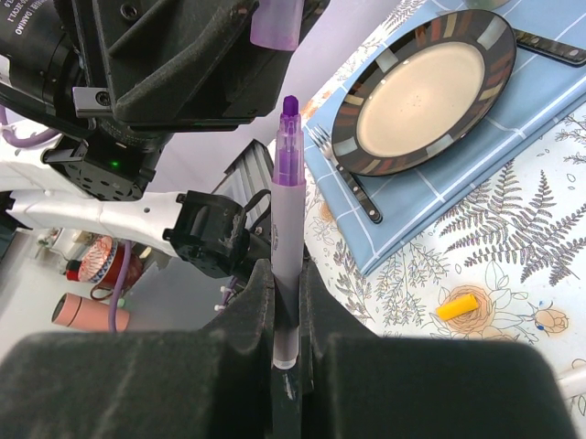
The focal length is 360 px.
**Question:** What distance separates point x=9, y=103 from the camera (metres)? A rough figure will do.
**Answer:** 0.21 metres

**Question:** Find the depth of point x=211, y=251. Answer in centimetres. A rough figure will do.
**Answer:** 39 centimetres

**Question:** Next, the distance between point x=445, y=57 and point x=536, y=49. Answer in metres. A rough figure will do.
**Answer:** 0.10 metres

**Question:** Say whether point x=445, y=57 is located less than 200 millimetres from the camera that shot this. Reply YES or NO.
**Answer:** NO

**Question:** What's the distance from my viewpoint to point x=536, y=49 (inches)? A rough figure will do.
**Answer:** 13 inches

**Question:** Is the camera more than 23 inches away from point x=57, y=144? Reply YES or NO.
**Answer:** NO

